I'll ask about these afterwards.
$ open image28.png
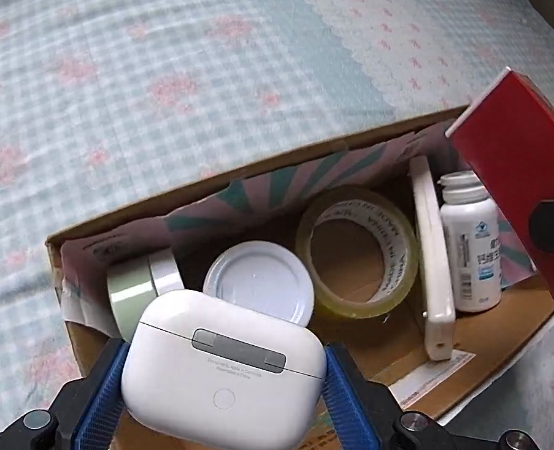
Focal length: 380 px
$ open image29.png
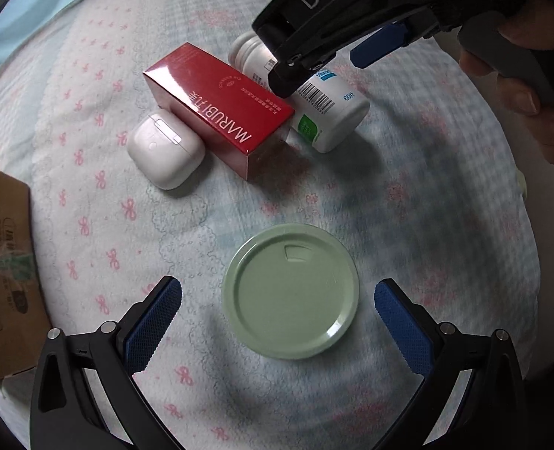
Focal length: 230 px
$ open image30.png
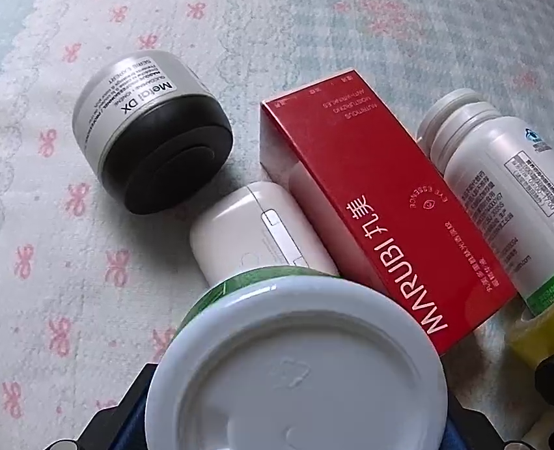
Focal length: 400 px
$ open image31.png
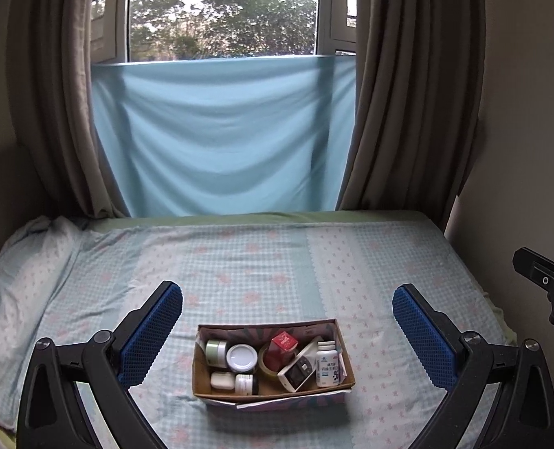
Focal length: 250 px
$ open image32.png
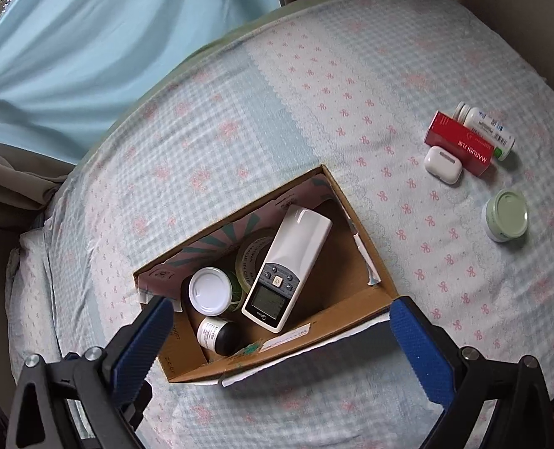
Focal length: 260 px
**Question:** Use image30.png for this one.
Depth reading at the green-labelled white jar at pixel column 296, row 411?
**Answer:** 8.2 cm.

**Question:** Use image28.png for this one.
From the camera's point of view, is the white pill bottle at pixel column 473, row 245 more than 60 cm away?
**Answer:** Nope.

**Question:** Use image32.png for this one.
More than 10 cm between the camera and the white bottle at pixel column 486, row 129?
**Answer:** Yep.

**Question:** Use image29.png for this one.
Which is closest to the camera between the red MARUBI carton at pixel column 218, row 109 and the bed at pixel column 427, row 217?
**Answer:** The red MARUBI carton.

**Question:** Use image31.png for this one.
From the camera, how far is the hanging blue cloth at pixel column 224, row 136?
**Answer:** 112.3 cm.

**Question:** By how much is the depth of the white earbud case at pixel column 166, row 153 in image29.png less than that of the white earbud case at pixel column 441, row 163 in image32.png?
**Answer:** 18.3 cm.

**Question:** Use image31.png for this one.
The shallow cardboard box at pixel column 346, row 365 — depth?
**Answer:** 44.8 cm.

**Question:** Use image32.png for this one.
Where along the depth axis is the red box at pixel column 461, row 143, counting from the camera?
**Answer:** 27.7 cm.

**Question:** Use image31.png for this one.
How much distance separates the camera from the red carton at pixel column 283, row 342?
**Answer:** 50.2 cm.

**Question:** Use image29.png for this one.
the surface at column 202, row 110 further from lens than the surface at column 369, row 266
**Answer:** Nope.

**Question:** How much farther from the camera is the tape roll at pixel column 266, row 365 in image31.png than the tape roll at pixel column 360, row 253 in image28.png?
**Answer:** 19.7 cm.

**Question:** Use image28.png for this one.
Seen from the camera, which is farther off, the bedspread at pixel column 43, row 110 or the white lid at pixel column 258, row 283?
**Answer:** The bedspread.

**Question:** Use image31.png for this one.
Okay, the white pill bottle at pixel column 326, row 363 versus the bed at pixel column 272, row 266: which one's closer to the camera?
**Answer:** The white pill bottle.

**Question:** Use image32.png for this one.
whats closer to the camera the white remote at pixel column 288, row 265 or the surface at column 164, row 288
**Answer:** The white remote at pixel column 288, row 265.

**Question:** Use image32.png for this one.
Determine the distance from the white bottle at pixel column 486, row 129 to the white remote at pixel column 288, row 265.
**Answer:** 34.9 cm.

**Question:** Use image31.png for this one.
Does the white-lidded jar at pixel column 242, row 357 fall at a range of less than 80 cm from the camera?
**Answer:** Yep.

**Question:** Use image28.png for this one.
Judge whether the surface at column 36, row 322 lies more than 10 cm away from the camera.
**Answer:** Yep.

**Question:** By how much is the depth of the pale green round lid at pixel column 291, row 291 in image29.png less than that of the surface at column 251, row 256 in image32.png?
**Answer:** 24.1 cm.

